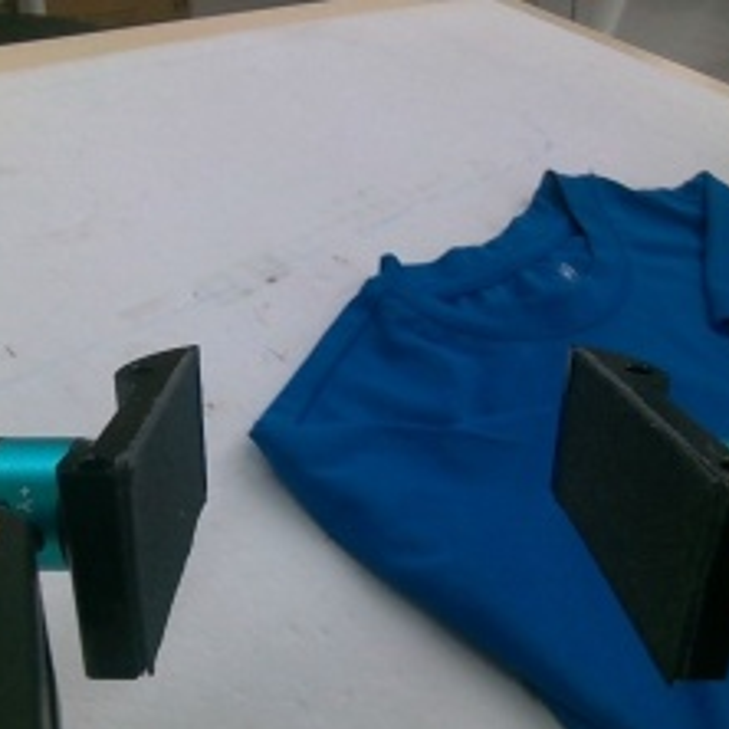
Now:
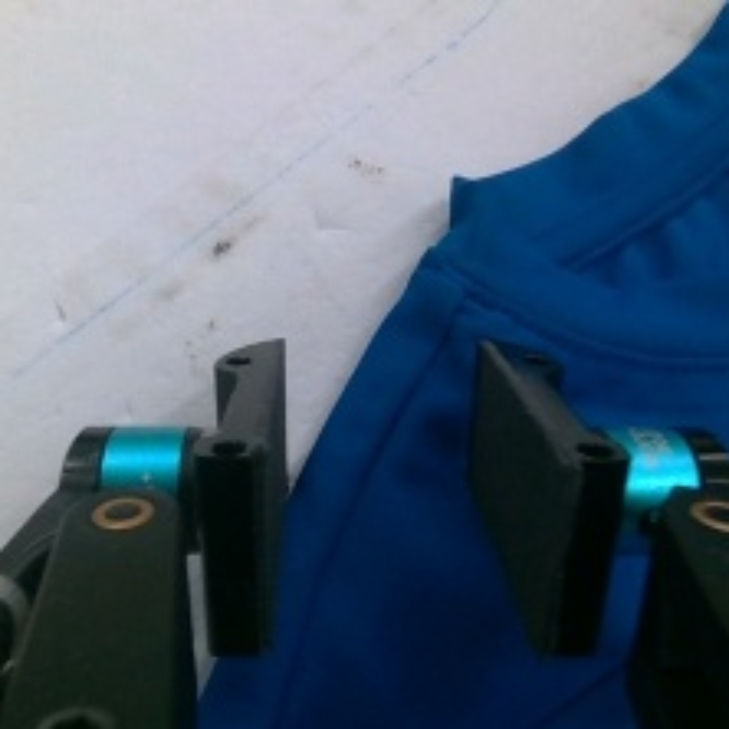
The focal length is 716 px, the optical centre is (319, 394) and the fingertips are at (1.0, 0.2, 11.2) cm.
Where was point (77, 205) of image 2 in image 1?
[202, 257]
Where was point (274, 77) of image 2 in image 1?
[298, 223]
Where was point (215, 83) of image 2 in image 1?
[269, 222]
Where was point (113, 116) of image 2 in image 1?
[220, 228]
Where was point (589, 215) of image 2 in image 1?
[447, 281]
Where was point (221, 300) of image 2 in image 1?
[271, 298]
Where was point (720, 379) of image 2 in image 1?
[503, 342]
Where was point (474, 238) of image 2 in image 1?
[391, 276]
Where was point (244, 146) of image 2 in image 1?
[283, 246]
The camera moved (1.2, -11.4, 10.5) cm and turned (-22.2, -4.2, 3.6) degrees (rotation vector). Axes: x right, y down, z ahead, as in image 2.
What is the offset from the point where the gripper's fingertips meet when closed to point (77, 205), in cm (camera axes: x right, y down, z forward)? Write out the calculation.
Same point in image 1: (202, 257)
Lens distortion: small
Corrected for the turn = (202, 257) rotated by (22.2, 4.2, -3.6) degrees = (222, -60)
Disparity in y = -60 - 205 = -265 px
Pixels from centre = -60 - 394 = -454 px
Depth = (focal length · move down - pixels from centre · move ahead) / disparity = (716 · (-11.4) - (-454) · 10.5) / (-265) = (-8162.4 - (-4767)) / (-265) = -3395.4 / (-265) = 12.8 cm
Right of the camera = (x - centre x) · depth / focal length = (77 - 319) · 12.8 / 716 = -4.3 cm
Down from the camera = (y - centre y) · depth / focal length = (205 - 394) · 12.8 / 716 = -3.4 cm
Offset = (right, down, depth) - fingertips = (-4.3, -3.4, 12.8) - (1.0, 0.2, 11.2) = (-5.3, -3.6, 1.6) cm
Between the fingers? no
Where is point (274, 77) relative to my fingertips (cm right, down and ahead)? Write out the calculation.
Same point in image 1: (298, 223)
Lens distortion: small
Corrected for the turn = (298, 223) rotated by (22.2, 4.2, -3.6) degrees = (329, -119)
Disparity in y = -119 - 77 = -196 px
Pixels from centre = -119 - 394 = -513 px
Depth = (focal length · move down - pixels from centre · move ahead) / disparity = (716 · (-11.4) - (-513) · 10.5) / (-196) = (-8162.4 - (-5386.5)) / (-196) = -2775.9 / (-196) = 14.2 cm
Right of the camera = (x - centre x) · depth / focal length = (274 - 319) · 14.2 / 716 = -0.9 cm
Down from the camera = (y - centre y) · depth / focal length = (77 - 394) · 14.2 / 716 = -6.3 cm
Offset = (right, down, depth) - fingertips = (-0.9, -6.3, 14.2) - (1.0, 0.2, 11.2) = (-1.9, -6.5, 3.0) cm
Between the fingers? no
